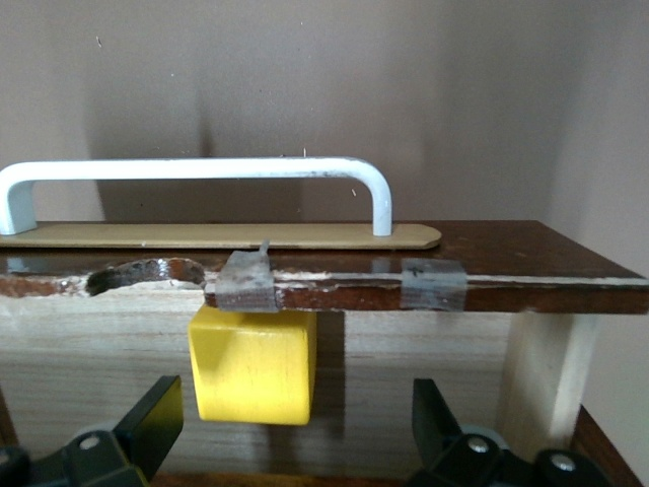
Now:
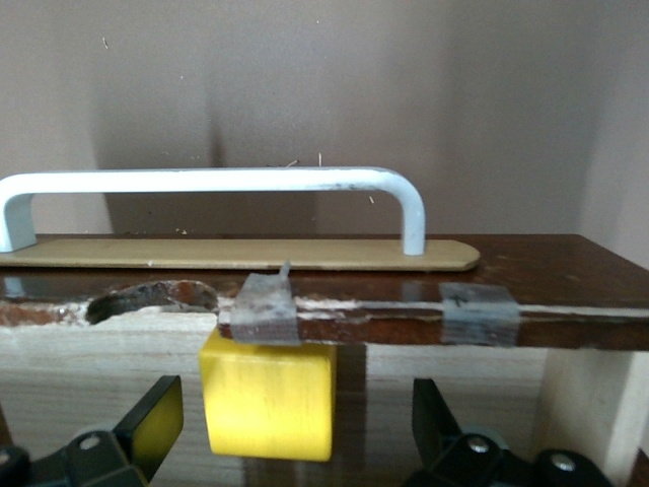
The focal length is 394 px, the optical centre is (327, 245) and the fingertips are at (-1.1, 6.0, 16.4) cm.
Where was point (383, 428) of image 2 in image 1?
[361, 403]
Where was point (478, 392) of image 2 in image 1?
[447, 367]
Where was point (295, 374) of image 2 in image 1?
[275, 343]
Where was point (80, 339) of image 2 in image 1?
[76, 320]
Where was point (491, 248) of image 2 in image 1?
[454, 231]
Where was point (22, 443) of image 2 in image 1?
[21, 426]
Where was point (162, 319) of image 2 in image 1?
[154, 300]
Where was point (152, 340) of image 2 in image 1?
[145, 321]
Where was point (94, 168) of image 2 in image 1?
[88, 159]
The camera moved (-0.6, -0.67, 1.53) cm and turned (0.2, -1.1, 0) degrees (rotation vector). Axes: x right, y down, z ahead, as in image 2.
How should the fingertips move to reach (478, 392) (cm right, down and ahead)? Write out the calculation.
Same point in image 1: (447, 367)
Lens distortion: small
Without the rotation = (447, 367) rotated by (-0.2, 1.1, 0) degrees = (455, 369)
Shift in x = 455 - 478 = -23 px
Pixels from centre = 455 - 327 = 128 px
Depth = (focal length * move right - pixels from centre * move ahead) / shift = (394 * (-0.6) - 128 * 1.53) / (-23) = (-236.4 - 195.84) / (-23) = -432.24 / (-23) = 18.8 cm
Right of the camera = (x - centre x) * depth / focal length = (478 - 327) * 18.8 / 394 = 7.2 cm
Down from the camera = (y - centre y) * depth / focal length = (392 - 245) * 18.8 / 394 = 7.0 cm
From the fingertips = (right, down, depth) - fingertips = (7.2, 7.0, 18.8) - (-1.1, 6.0, 16.4) = (8.3, 1.0, 2.4) cm
Would the fingertips close on that exact spot? no
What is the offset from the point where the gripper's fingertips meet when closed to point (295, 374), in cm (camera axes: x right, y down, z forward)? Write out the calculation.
Same point in image 1: (275, 343)
Lens distortion: small
Without the rotation = (275, 343) rotated by (-0.2, 1.1, 0) degrees = (283, 344)
Shift in y = 344 - 374 = -30 px
Pixels from centre = 344 - 245 = 99 px
Depth = (focal length * move down - pixels from centre * move ahead) / shift = (394 * (-0.67) - 99 * 1.53) / (-30) = (-263.98 - 151.47) / (-30) = -415.45 / (-30) = 13.8 cm
Right of the camera = (x - centre x) * depth / focal length = (295 - 327) * 13.8 / 394 = -1.1 cm
Down from the camera = (y - centre y) * depth / focal length = (374 - 245) * 13.8 / 394 = 4.5 cm
From the fingertips = (right, down, depth) - fingertips = (-1.1, 4.5, 13.8) - (-1.1, 6.0, 16.4) = (0.0, -1.5, -2.6) cm
Would the fingertips close on that exact spot? maybe
